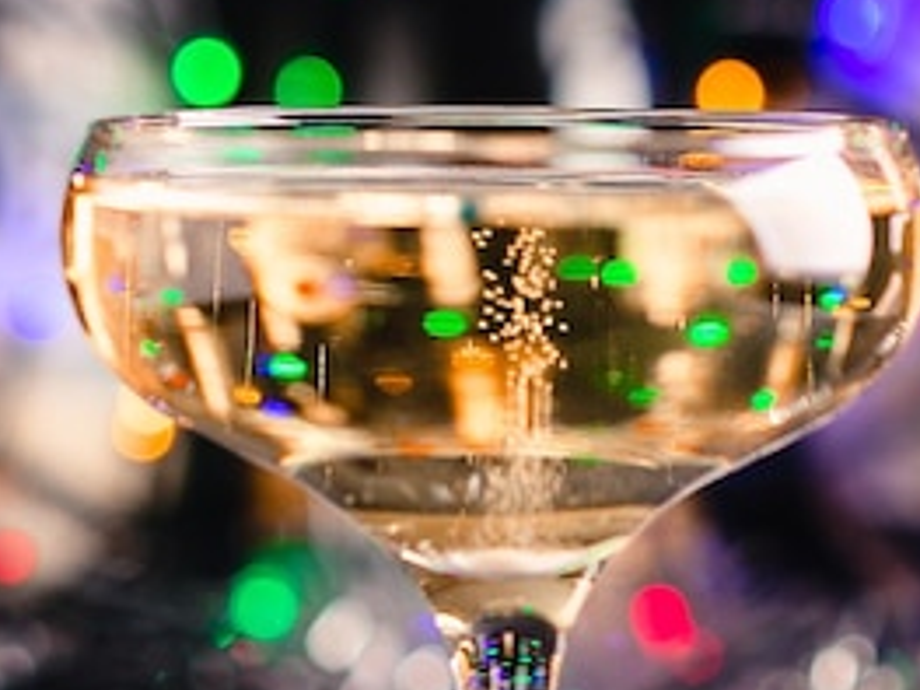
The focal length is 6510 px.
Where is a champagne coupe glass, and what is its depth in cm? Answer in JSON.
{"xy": [494, 499], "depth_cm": 75.2}
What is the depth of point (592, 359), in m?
0.735
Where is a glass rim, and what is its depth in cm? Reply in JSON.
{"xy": [498, 117], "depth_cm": 74.3}
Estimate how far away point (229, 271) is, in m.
0.747
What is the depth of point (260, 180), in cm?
74.5
